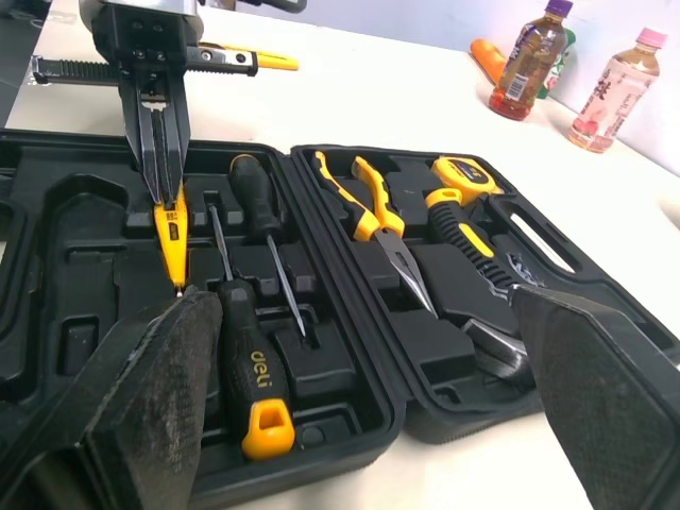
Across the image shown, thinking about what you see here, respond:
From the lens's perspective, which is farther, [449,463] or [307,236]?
[307,236]

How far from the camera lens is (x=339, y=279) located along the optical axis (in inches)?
8.45

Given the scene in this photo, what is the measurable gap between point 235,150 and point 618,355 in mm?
268

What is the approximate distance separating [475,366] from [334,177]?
7.05 inches

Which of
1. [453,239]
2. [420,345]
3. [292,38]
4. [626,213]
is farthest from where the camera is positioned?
[292,38]

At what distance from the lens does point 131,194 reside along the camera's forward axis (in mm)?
235

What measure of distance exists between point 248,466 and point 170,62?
203 mm

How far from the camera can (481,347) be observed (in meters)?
0.210

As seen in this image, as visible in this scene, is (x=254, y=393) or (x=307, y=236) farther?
(x=307, y=236)

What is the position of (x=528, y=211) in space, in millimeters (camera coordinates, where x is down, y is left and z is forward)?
(-36, -144, 317)

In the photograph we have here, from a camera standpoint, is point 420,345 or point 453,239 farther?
point 453,239

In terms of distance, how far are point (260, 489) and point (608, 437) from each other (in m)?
0.109

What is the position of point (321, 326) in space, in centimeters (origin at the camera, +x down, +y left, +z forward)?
(3.2, 0.9, 19.5)

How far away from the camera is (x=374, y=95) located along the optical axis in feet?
1.703

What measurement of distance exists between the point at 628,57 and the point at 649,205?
0.204 metres

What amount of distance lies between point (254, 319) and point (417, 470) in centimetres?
9.4

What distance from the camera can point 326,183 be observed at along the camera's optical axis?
0.278 m

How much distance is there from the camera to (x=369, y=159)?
1.085ft

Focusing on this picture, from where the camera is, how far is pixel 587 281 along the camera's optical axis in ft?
0.879

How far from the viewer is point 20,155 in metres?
0.238

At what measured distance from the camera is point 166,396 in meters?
0.065

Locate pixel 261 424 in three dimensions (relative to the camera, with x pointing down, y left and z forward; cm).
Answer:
(6.1, 2.9, 15.2)

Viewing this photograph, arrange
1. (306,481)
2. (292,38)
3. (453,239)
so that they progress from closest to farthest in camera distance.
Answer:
1. (306,481)
2. (453,239)
3. (292,38)
